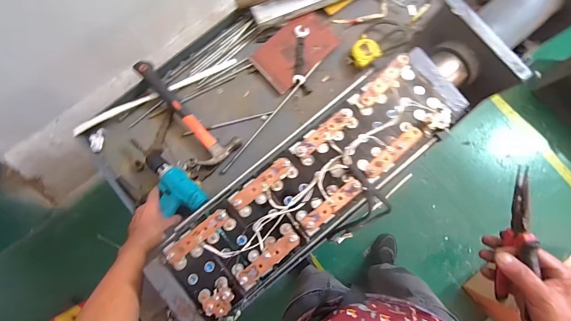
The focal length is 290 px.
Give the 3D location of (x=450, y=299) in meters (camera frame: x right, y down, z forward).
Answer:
(0.784, 0.660, 1.393)

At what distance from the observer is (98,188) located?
131.2cm

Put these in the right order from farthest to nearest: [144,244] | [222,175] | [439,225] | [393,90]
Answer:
[439,225] → [222,175] → [144,244] → [393,90]

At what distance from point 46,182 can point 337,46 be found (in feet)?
4.640

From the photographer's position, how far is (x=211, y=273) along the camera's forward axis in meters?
0.440

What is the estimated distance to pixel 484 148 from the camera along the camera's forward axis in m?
1.489

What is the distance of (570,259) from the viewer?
1.054 meters

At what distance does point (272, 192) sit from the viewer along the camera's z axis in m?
0.454

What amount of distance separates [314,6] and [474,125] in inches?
45.09

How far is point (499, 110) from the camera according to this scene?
1492 mm

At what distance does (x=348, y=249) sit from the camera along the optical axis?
4.644 ft

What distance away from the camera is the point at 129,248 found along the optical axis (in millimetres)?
535

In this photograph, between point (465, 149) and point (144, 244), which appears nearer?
point (144, 244)

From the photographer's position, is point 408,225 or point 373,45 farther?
point 408,225

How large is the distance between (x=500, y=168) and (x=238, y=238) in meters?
1.542

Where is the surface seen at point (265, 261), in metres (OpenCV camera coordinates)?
(-0.030, 0.149, 0.433)

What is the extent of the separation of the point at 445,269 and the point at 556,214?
66.9cm

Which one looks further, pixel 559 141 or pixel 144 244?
pixel 559 141

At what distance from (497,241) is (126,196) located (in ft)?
2.583

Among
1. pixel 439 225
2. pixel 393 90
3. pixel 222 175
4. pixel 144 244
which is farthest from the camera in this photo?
pixel 439 225

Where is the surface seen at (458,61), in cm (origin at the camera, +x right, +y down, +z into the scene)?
(33.8, -19.5, 57.5)

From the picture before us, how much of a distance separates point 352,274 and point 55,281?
4.755ft

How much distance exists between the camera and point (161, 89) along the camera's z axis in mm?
759
